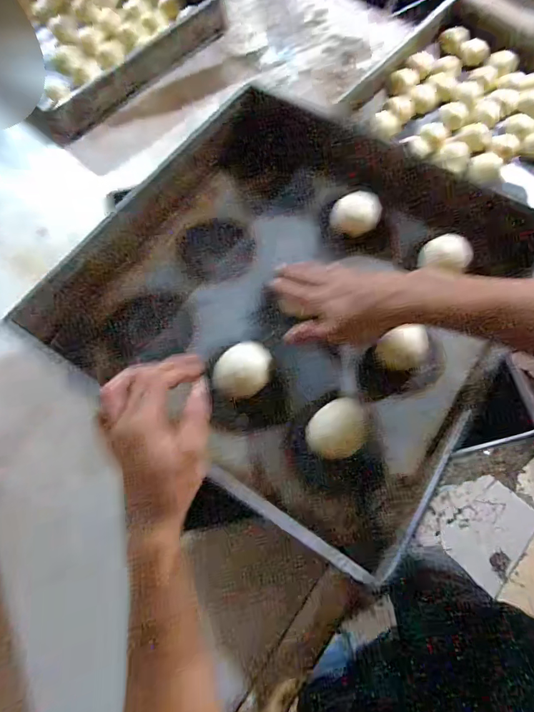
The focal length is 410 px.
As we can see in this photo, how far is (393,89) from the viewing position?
2.424 feet

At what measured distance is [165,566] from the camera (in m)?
0.323

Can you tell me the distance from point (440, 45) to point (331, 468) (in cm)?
88.9

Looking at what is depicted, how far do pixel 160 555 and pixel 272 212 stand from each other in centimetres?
38.3

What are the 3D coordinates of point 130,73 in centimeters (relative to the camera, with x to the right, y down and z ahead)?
(-25.1, -53.1, 80.5)

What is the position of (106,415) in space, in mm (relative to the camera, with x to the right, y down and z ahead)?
(-129, 48, 358)

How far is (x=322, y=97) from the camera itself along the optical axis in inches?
31.34

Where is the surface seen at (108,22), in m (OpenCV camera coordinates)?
(-0.317, -0.679, 0.877)

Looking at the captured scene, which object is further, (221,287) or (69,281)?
(221,287)

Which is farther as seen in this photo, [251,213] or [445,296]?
[251,213]

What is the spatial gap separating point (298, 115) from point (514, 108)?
0.486m

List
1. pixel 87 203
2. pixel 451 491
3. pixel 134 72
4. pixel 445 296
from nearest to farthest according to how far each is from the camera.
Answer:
pixel 445 296 < pixel 87 203 < pixel 134 72 < pixel 451 491

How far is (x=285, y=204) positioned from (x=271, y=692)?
1.785 ft

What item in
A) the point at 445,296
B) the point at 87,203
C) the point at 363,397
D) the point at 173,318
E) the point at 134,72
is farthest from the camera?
the point at 134,72

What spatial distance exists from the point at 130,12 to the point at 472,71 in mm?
711

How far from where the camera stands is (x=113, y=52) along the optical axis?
0.867 metres

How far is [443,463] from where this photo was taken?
32.4 centimetres

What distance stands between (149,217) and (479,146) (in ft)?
1.935

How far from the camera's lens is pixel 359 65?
32.28 inches

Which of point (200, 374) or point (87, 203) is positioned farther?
point (87, 203)

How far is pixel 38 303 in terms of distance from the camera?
404mm

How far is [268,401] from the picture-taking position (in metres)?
0.412

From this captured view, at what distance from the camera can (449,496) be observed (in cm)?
130.8
